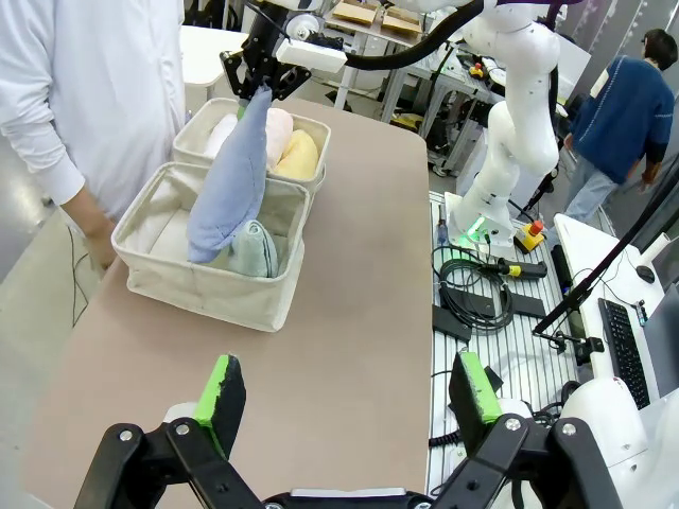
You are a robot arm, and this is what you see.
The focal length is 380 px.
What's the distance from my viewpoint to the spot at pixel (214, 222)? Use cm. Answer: 50.3
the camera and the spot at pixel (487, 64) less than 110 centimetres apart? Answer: No.
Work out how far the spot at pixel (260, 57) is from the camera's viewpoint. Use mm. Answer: 426
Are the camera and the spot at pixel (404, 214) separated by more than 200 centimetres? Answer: No.
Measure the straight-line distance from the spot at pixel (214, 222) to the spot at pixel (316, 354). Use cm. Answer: 26.5
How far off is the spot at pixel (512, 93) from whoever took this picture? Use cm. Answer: 74.5
